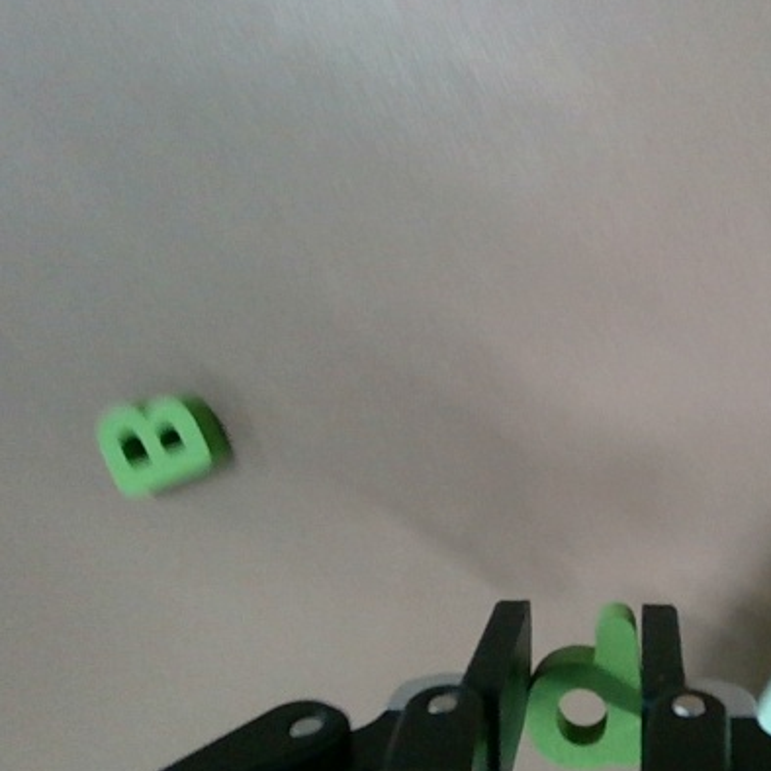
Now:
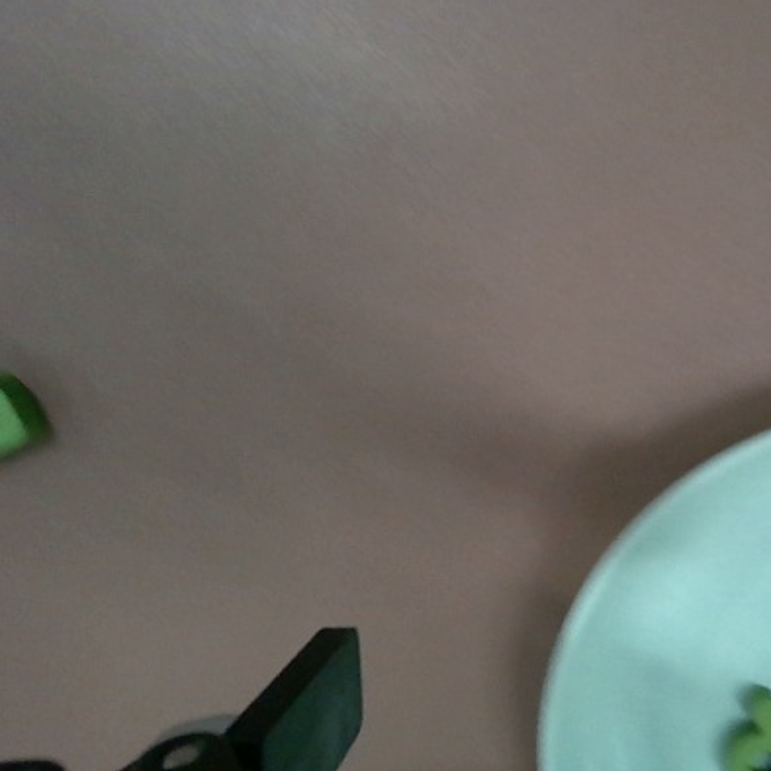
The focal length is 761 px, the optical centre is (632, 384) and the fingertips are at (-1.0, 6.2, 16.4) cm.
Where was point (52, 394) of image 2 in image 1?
[234, 419]
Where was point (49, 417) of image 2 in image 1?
[232, 442]
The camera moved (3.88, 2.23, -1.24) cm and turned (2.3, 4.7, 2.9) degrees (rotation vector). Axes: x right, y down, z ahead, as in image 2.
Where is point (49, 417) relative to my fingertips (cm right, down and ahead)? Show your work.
Match in image 1: (232, 442)
Lens distortion: small
With the camera's turn undone = (232, 442) rotated by (-2.3, -4.7, -2.9) degrees = (151, 499)
Disparity in x = 151 - 49 = 102 px
Pixels from centre = 151 - 632 = -481 px
Depth = (focal length × move right - pixels from centre × move ahead) / disparity = (761 × 3.88 - (-481) × (-1.24)) / 102 = (2952.68 - 596.44) / 102 = 2356.24 / 102 = 23.1 cm
Right of the camera ≈ -17.9 cm
Down from the camera ≈ 1.0 cm
Offset = (right, down, depth) - fingertips = (-17.9, 1.0, 23.1) - (-1.0, 6.2, 16.4) = (-16.9, -5.2, 6.7) cm
If I closed now, would that point be between the fingertips? no
